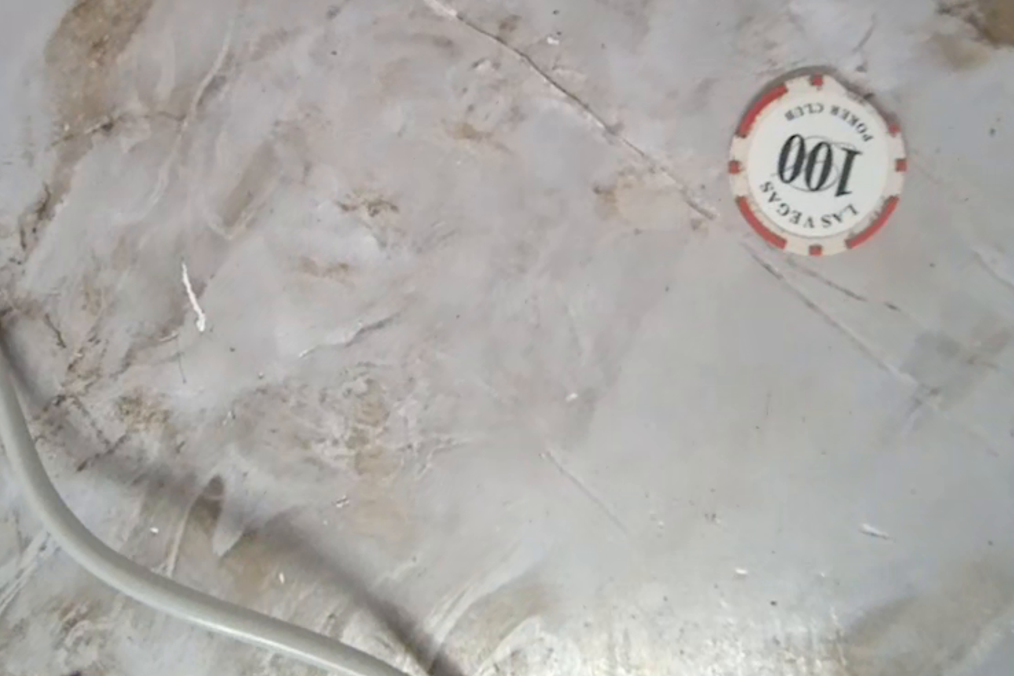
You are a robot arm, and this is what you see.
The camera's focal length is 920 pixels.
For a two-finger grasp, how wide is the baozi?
This photo doesn't show any baozi.
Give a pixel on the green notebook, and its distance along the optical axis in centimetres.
I can't see the green notebook here.
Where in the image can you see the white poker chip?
(816, 161)
